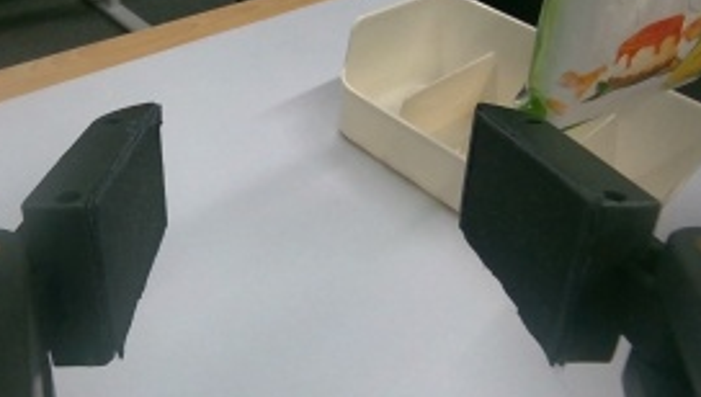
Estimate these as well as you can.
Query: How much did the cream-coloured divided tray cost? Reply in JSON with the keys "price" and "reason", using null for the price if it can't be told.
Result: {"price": null, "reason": "The photo doesn't show what the tray cost."}
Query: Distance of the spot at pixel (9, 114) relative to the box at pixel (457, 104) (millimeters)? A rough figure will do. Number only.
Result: 348
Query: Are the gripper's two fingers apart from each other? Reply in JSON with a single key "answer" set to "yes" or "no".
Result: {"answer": "yes"}
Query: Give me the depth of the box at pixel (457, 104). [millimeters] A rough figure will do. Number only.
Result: 462
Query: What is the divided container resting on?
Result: A white tabletop
